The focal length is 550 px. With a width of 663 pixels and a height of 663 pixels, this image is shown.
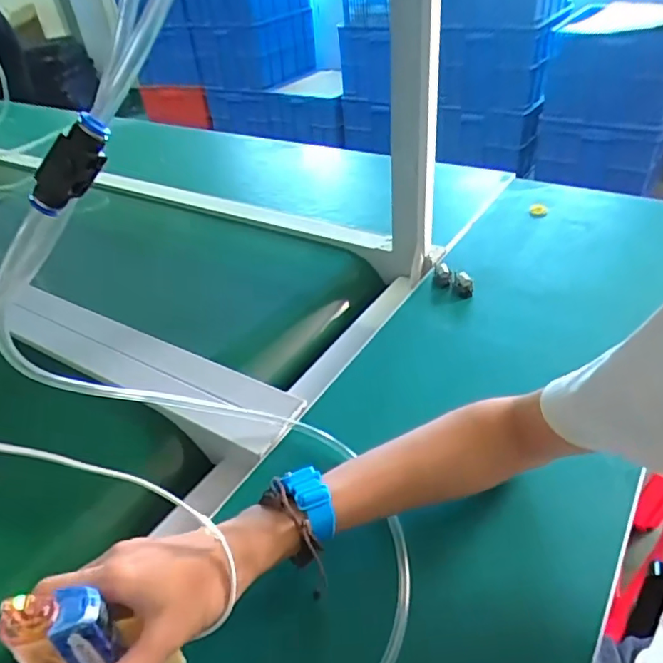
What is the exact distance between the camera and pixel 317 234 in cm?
86.2

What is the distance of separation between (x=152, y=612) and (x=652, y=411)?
31.2 cm

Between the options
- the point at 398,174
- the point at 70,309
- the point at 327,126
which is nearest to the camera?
the point at 70,309

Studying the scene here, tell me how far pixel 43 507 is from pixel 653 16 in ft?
8.718

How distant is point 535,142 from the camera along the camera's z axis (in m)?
2.254

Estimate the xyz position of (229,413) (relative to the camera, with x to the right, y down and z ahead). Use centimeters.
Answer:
(-9.7, 7.7, 52.3)

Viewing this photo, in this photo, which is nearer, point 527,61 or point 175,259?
point 175,259

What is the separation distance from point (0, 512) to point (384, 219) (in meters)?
0.610

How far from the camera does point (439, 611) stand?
38.3cm

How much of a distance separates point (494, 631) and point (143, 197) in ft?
3.036

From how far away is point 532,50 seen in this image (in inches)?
79.37

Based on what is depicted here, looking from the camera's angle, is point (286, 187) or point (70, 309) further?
point (286, 187)

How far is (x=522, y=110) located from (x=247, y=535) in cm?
223.3

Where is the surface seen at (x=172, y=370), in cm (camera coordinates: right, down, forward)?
(-17.7, 4.3, 61.6)

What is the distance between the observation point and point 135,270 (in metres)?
0.930

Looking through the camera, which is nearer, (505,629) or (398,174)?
(505,629)

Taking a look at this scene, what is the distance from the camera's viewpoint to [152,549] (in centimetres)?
35.3

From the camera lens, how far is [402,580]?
15.66 inches

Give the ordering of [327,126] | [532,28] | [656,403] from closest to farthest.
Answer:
[656,403]
[532,28]
[327,126]

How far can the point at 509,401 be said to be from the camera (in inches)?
17.09

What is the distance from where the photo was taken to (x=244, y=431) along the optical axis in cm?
53.0

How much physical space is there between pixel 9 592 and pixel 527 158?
229.4 cm

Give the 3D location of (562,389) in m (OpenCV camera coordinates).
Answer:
(0.157, 0.040, 0.376)
